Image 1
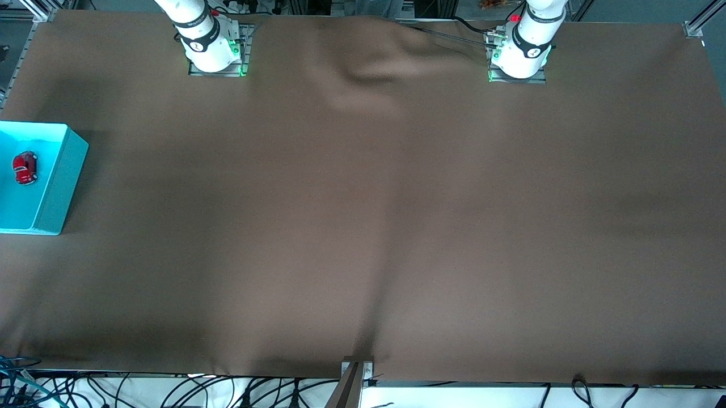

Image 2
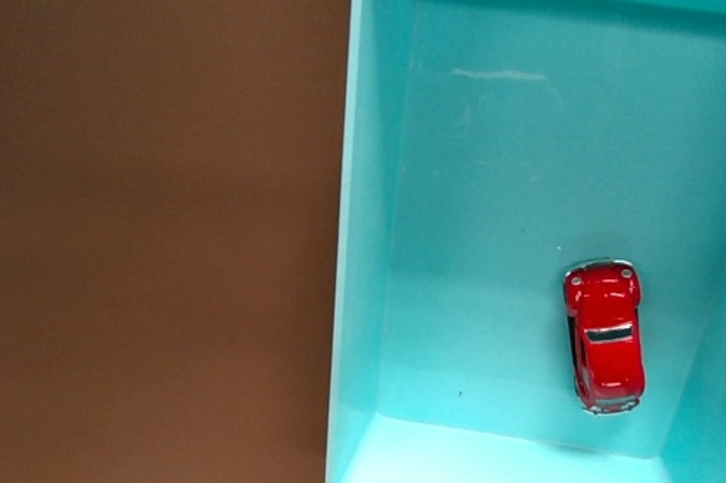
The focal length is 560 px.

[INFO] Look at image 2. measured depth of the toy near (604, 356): 0.361 m.
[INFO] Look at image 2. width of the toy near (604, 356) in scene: 0.043 m.
